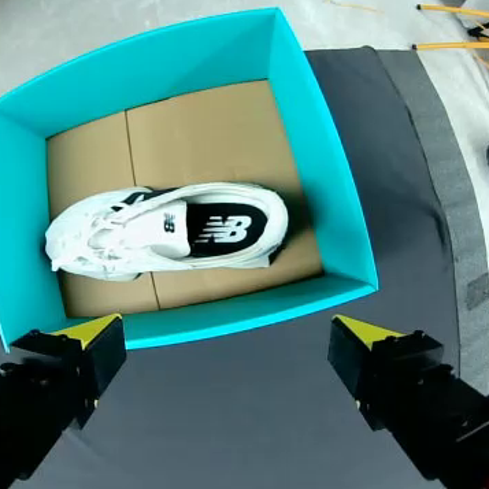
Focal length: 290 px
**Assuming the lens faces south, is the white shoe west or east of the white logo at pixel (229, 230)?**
east

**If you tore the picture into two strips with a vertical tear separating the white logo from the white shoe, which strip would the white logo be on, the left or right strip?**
right

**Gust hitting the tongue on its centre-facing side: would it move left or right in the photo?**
left

